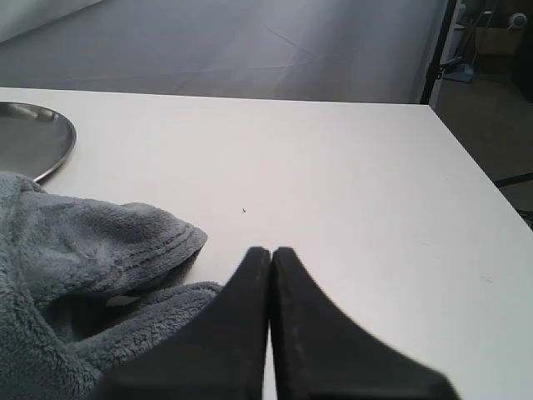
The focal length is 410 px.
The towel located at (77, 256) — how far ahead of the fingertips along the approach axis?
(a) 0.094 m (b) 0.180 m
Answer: a
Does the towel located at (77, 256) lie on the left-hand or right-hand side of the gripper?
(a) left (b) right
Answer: a
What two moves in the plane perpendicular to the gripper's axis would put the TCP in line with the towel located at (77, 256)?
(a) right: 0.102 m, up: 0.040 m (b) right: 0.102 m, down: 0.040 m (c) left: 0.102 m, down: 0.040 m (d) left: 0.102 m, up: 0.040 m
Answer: c
